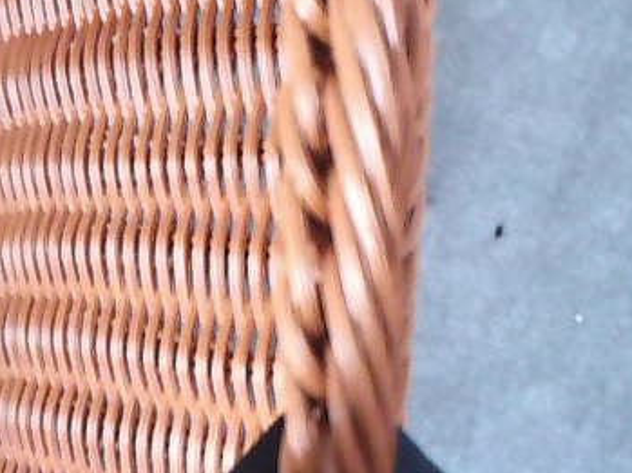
[INFO] range to the spot at <19, 120>: 8.9 inches
[INFO] true distance the spot at <19, 120> to the spot at <314, 87>: 6.3 inches
[INFO] farther of the spot at <325, 57> and the spot at <555, 173>: The spot at <555, 173>
[INFO] range the spot at <116, 187> to the spot at <306, 432>: 5.0 inches
[INFO] the spot at <564, 261> z-depth: 9.4 inches
